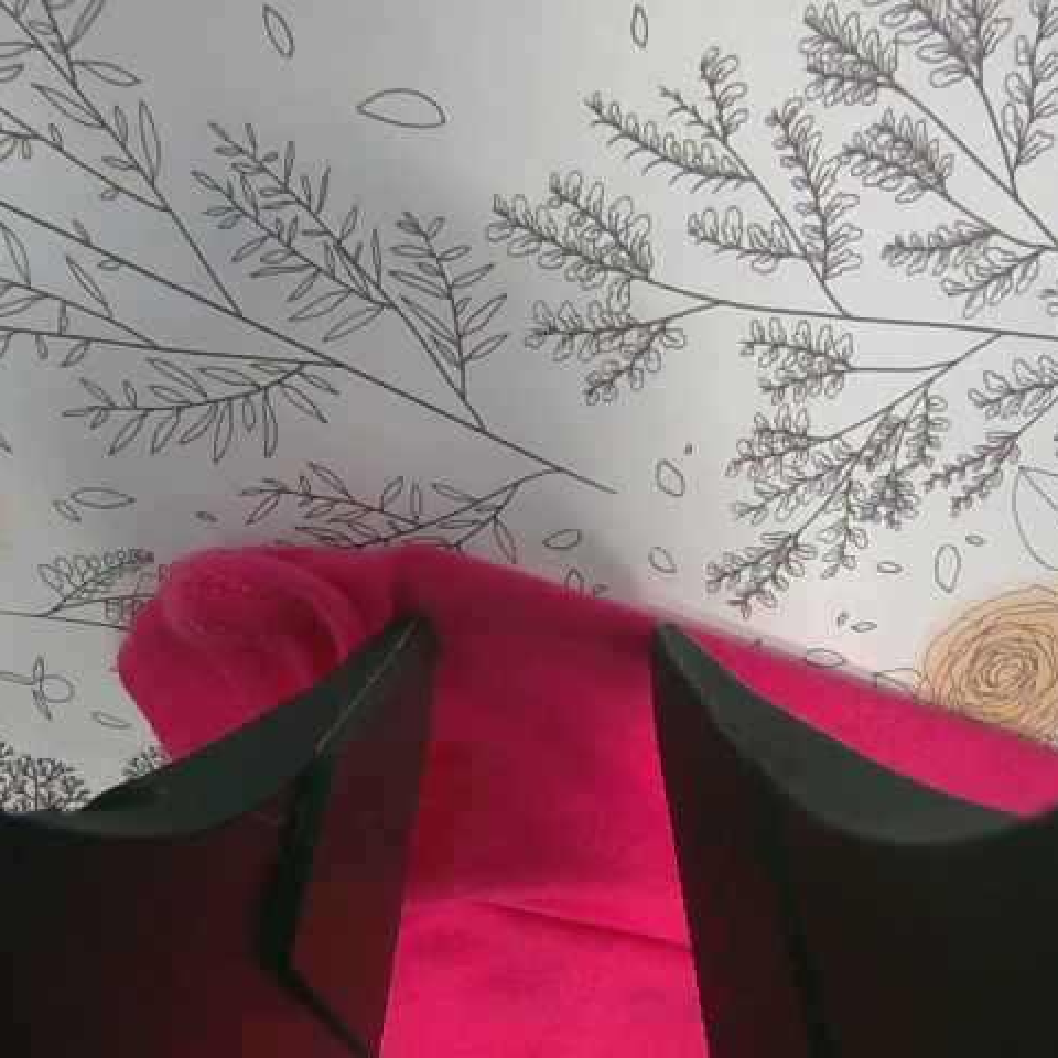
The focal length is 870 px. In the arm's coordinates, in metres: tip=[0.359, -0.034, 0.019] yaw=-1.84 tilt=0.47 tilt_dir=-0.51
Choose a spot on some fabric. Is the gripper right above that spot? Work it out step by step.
Fabric: at (543, 946)
Spot straight below the gripper: (533, 638)
Error right in the picture ~ 0.000 m
Error up in the picture ~ -0.069 m
Picture right, in the arm's axes = (cos(yaw), sin(yaw)) = (cos(-1.84), sin(-1.84)) = (-0.266, -0.964)
Picture up, in the arm's axes = (-sin(yaw), cos(yaw)) = (0.964, -0.266)
Move = error right * picture right + error up * picture up = 0.000 * (-0.266, -0.964) + (-0.069) * (0.964, -0.266) = (-0.067, 0.018) m
New position = tip + move = (0.359, -0.034) + (-0.067, 0.018) = (0.292, -0.016) m
Distance to move = sqrt((-0.067)**2 + 0.018**2) = 0.069 m
Lined up (within 0.02 m)? 0.069 >= 0.02, so no
